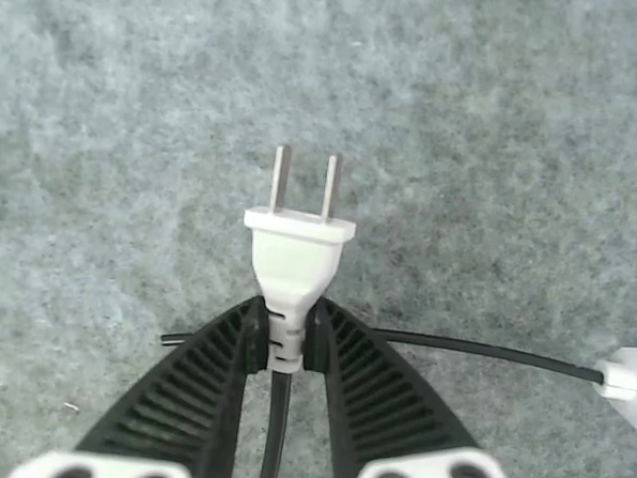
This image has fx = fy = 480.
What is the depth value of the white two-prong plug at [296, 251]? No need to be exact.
roughly 11 cm

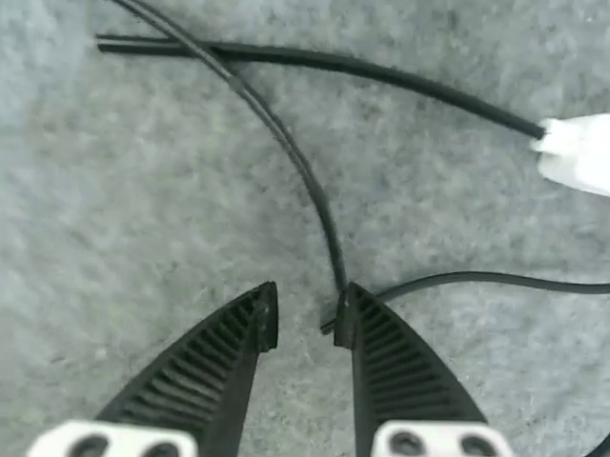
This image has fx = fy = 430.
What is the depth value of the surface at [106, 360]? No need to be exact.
roughly 13 cm

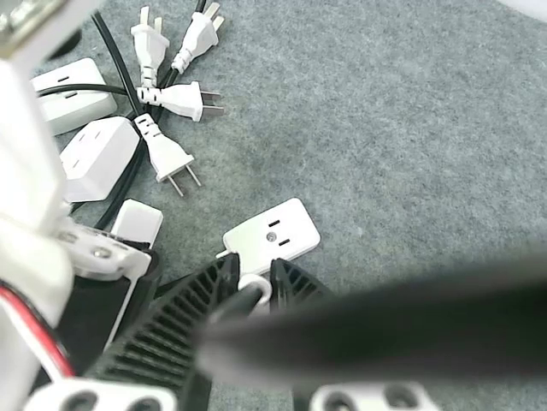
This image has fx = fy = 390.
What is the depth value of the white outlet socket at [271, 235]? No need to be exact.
roughly 22 cm

